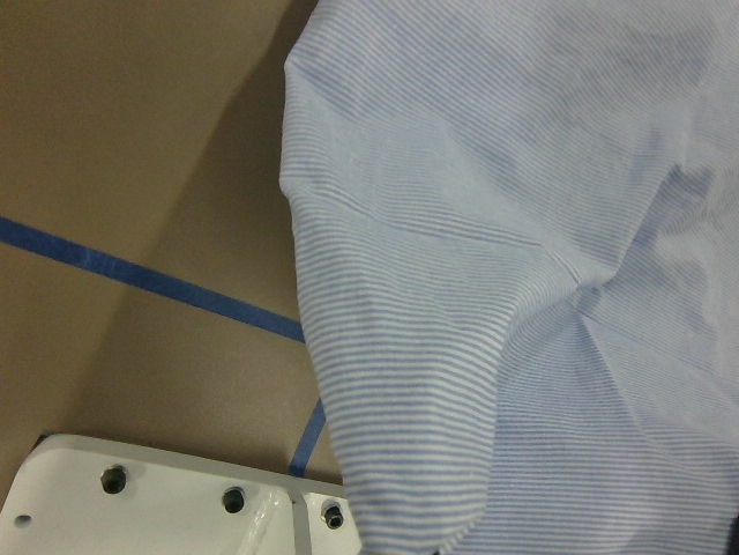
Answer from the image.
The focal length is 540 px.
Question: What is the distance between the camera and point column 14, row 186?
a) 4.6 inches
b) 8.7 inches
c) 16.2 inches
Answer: b

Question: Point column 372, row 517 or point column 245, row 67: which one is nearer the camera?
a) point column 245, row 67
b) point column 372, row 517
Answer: b

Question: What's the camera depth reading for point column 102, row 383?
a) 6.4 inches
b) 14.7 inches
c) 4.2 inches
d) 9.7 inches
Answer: d

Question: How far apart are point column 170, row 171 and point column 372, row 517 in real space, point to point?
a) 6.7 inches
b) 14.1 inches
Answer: a

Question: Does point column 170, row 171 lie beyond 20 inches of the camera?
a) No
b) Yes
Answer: a

